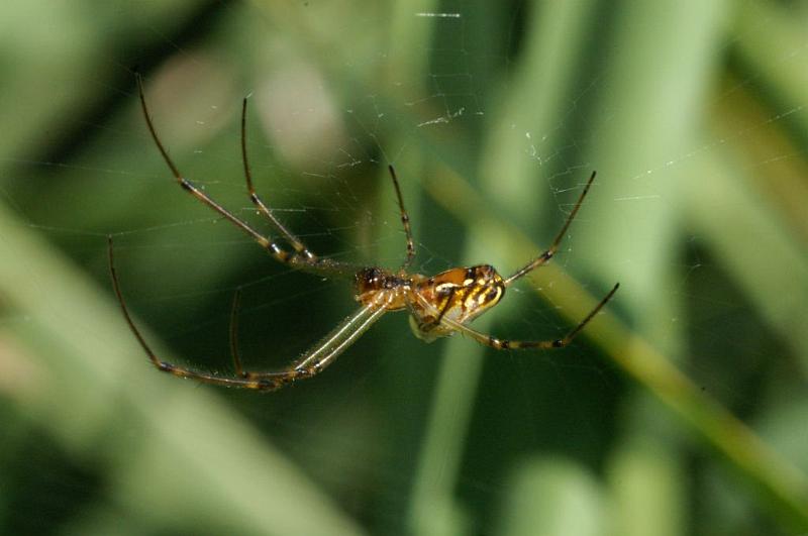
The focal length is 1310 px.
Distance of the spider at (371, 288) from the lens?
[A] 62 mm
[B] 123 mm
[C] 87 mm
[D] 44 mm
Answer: [C] 87 mm
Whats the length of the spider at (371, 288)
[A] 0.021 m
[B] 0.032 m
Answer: [B] 0.032 m
